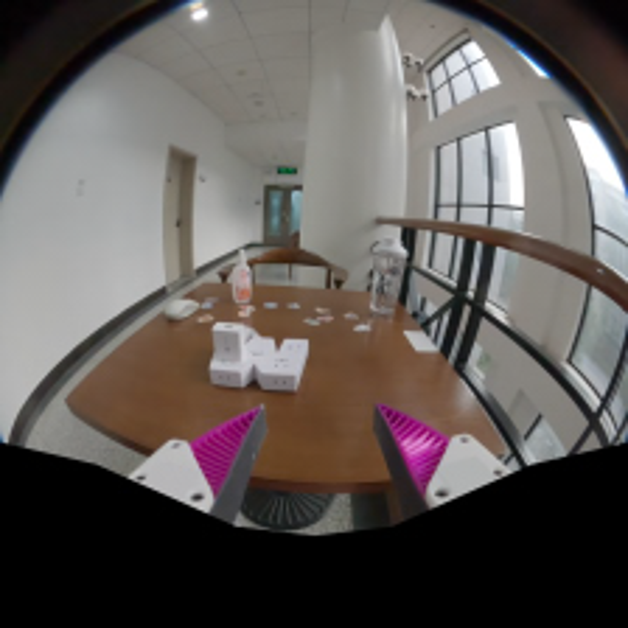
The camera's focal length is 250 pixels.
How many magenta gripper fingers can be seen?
Two

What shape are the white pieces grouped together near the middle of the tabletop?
They are box-shaped, with flat sides and square corners.

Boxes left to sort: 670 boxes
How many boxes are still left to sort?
670 boxes

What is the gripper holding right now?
The gripper is open and isn't holding anything.

Would the chair seen at (335, 273) be farther from the viewpoint than the pink bottle seen at (242, 281)?
Yes.

